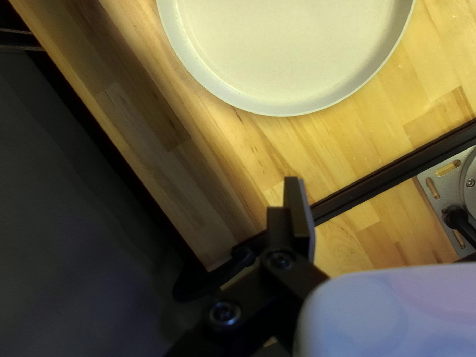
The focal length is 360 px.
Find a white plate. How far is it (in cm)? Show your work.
Location: (281, 56)
Edges: (179, 58), (387, 58)
Apparent span = 387 - 179 = 208 px
Real span ≈ 21.2 cm
Distance from the camera = focal length × real span / apparent span = 360 × 21.2 / 208 = 36.7 cm
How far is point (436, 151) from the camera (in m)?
0.40
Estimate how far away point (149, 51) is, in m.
0.39
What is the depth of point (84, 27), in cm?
38.9
